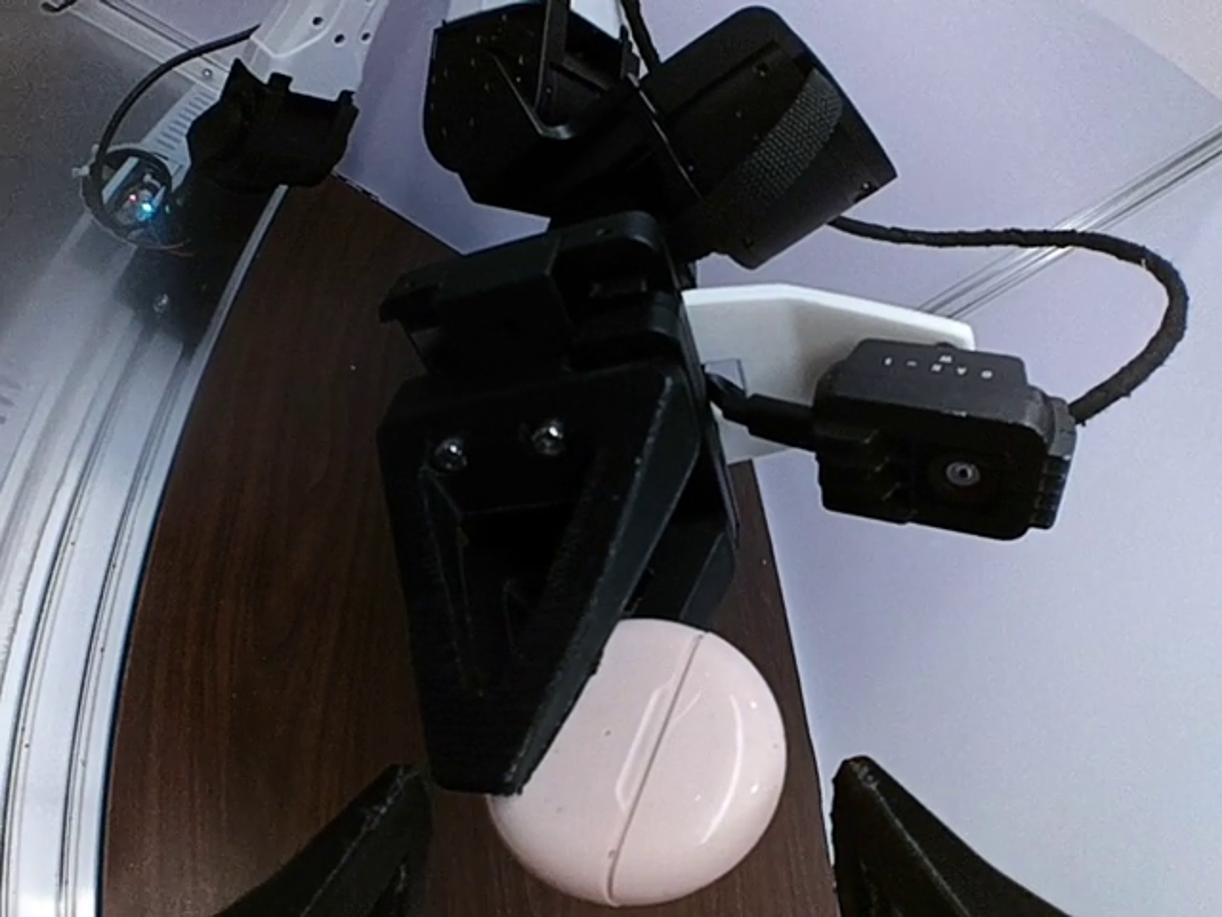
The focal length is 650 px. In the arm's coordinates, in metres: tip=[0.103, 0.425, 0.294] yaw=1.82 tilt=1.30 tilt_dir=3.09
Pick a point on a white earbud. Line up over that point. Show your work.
White earbud: pixel (652, 797)
Spot straight below the gripper: (630, 801)
Gap right in the image ≈ -0.004 m
Gap up in the image ≈ -0.001 m
Image right, in the arm's axes = (cos(yaw), sin(yaw)) = (cos(1.82), sin(1.82)) = (-0.247, 0.969)
Image up, in the arm's axes = (-sin(yaw), cos(yaw)) = (-0.969, -0.247)
Move = gap right · image right + gap up · image up = -0.004 · (-0.247, 0.969) + (-0.001) · (-0.969, -0.247) = (0.002, -0.004) m
Goal = tip + move = (0.103, 0.425) + (0.002, -0.004) = (0.105, 0.421) m
Distance to move = √(0.002² + (-0.004)²) = 0.004 m
Already lined up (within 0.02 m)? 0.004 < 0.02, so yes
